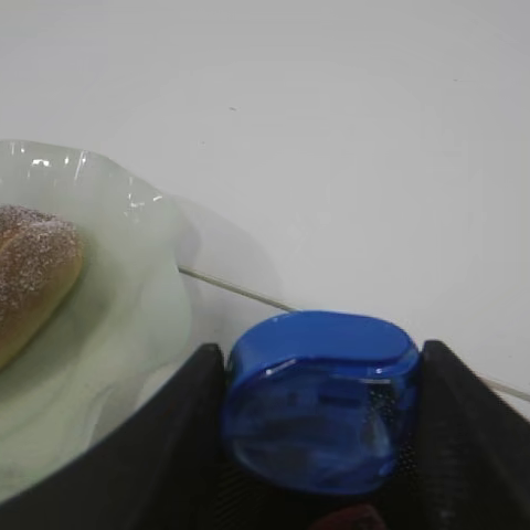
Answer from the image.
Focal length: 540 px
the blue pencil sharpener camera range: 10.9 cm
breadth of the blue pencil sharpener: 3.9 cm
